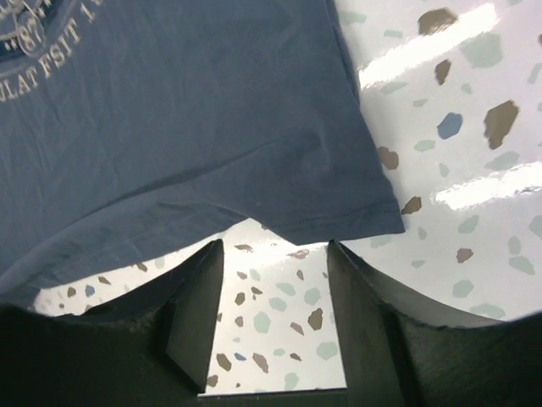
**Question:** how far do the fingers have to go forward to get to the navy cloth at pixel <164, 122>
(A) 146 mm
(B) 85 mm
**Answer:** A

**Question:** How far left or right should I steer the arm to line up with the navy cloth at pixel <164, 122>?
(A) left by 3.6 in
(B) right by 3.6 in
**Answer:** A

